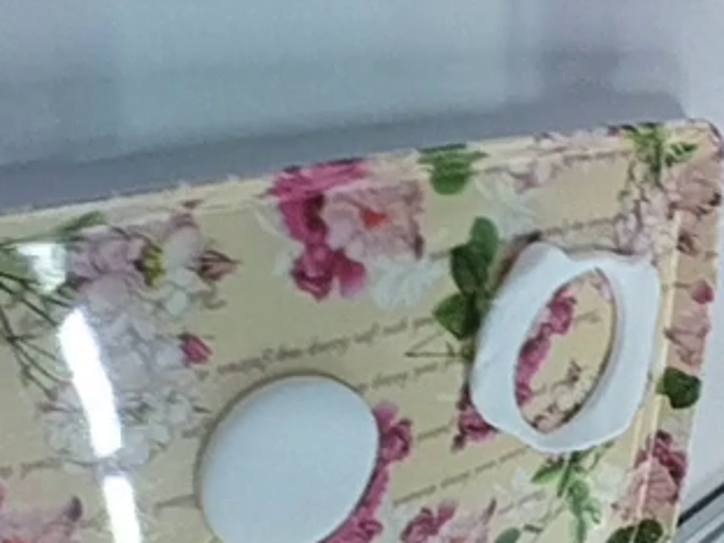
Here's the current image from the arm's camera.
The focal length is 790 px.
Looking at the point at (x=713, y=449) and the point at (x=328, y=31), the camera sits closer to the point at (x=328, y=31).
The z-distance from the camera to the point at (x=328, y=24) is 0.191 meters.
The z-distance from the camera to the point at (x=19, y=233) is 0.152 meters.
distance from the point at (x=713, y=449) to the point at (x=19, y=233) is roughly 0.355 meters
The point at (x=145, y=114) is at a depth of 0.170 meters.
